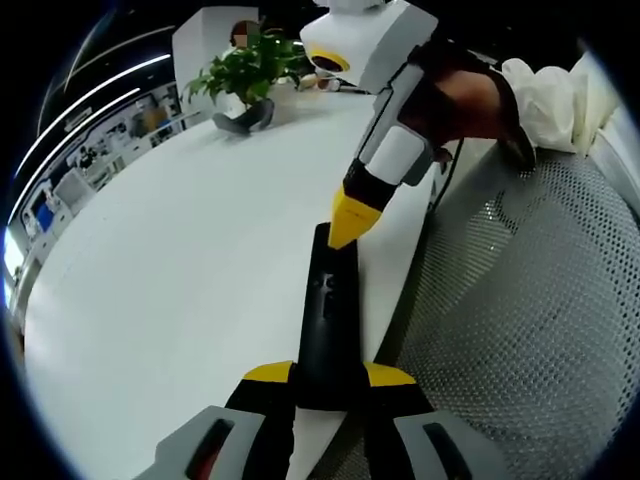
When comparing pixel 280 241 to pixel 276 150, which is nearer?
pixel 280 241

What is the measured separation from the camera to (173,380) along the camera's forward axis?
0.107m

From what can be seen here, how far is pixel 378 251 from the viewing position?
0.186 meters

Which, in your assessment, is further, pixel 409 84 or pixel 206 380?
pixel 206 380

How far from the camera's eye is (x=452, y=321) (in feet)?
0.419

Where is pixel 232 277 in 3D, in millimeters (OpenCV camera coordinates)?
(-86, 19, 171)

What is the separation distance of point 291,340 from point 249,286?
0.196 feet

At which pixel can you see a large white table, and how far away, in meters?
(180, 271), 0.175 meters

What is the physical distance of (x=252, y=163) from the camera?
12.71 inches

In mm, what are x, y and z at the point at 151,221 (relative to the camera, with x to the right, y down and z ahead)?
(-275, -53, 235)

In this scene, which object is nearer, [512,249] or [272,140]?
[512,249]

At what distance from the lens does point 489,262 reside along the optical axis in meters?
0.126

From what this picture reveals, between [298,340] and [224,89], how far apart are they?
2.154 feet

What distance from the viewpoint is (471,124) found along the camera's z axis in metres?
0.104

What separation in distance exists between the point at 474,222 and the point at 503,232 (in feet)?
0.114

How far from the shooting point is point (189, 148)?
45.7cm

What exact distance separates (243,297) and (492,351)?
18.2cm

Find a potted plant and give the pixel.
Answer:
(248, 65)

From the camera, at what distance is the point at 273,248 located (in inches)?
7.58
